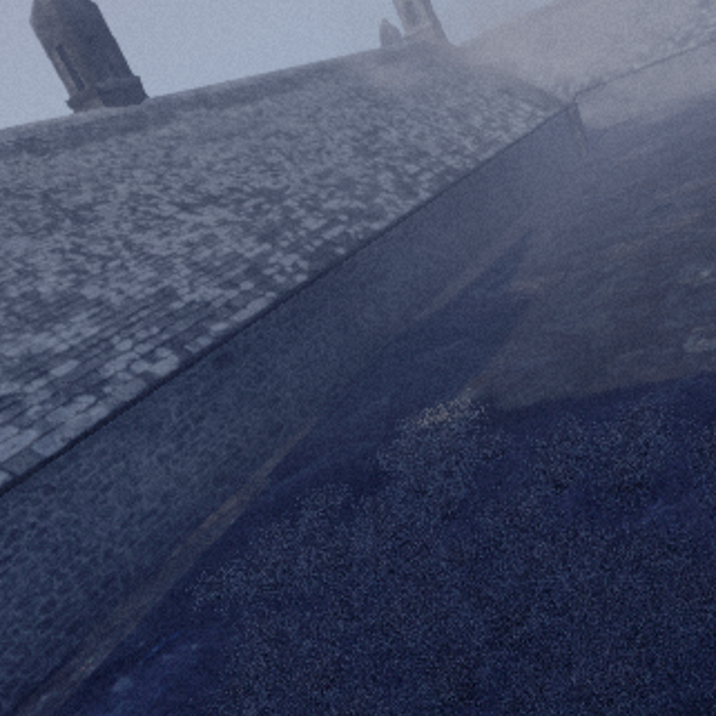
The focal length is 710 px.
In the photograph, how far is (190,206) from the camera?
65.4 feet

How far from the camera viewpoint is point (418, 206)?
2336cm

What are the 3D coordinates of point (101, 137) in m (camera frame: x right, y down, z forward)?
(-7.13, -6.39, 22.13)

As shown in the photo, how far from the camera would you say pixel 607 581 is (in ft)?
24.4

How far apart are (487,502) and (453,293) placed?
1380 centimetres

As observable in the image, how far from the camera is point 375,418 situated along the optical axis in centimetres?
1589

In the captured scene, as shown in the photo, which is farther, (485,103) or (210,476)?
(485,103)

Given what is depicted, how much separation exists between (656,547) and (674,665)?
65.7 inches

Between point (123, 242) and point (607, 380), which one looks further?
point (123, 242)

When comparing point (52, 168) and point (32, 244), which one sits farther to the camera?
point (52, 168)

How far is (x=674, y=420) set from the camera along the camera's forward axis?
10.2 metres

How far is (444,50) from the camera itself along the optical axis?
39860 mm

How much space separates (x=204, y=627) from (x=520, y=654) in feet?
18.7

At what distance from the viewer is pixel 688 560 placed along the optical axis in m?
6.90

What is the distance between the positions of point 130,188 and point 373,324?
23.8 ft

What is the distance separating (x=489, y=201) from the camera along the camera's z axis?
92.7 ft

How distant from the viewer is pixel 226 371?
52.8 ft

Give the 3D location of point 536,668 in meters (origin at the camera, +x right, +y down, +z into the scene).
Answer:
(1.76, 3.01, 6.77)

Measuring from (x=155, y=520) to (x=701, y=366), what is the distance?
33.6 ft

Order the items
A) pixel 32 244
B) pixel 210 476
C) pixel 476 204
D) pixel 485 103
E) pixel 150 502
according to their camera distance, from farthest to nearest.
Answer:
1. pixel 485 103
2. pixel 476 204
3. pixel 32 244
4. pixel 210 476
5. pixel 150 502

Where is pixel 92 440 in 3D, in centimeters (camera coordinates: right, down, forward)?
(-447, 143, 1348)

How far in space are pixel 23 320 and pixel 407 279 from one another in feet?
35.8

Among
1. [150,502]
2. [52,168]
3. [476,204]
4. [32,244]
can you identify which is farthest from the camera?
[476,204]
